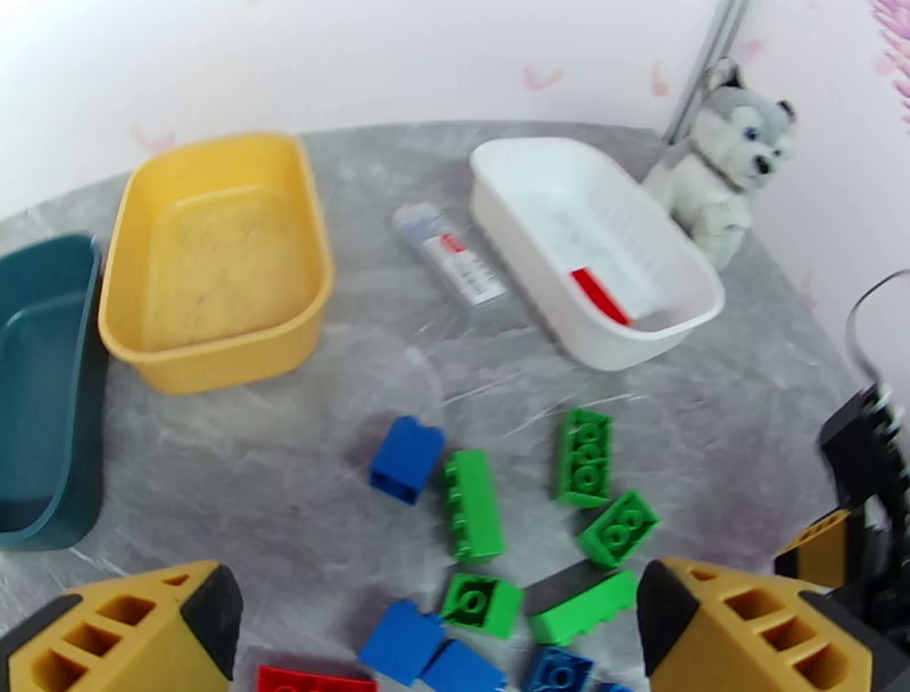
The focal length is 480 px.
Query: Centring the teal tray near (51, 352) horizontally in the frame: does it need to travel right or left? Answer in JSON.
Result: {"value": "right"}
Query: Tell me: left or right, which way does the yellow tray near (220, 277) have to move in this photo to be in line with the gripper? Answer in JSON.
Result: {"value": "right"}
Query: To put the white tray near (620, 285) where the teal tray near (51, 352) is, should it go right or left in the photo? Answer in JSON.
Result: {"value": "left"}
